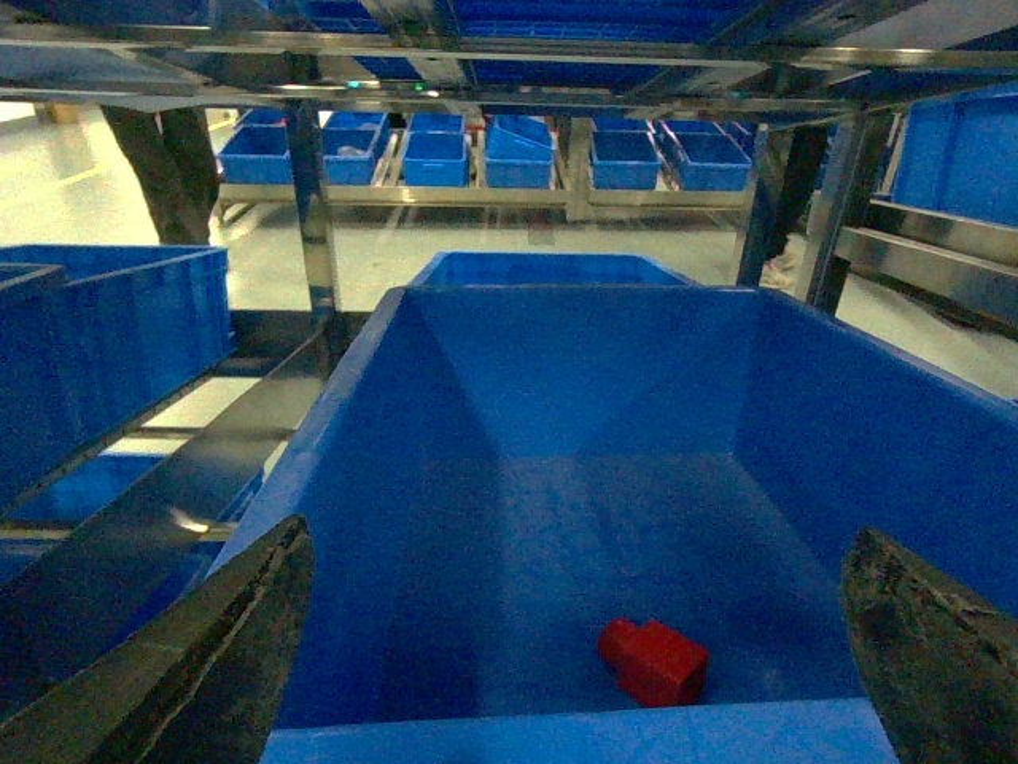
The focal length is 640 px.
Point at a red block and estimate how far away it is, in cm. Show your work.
Location: (662, 667)
Edge pixels: (601, 634), (700, 692)
Span in the image = sqrt((700 - 601)^2 + (692 - 634)^2) = 115 px
Physical span ≈ 6.1 cm
Distance = focal length * physical span / span in the image = 640 * 6.1 / 115 = 33.9 cm
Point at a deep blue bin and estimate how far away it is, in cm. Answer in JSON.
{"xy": [104, 343], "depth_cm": 66.5}
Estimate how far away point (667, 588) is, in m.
0.450
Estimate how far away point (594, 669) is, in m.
0.381
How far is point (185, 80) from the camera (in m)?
0.586
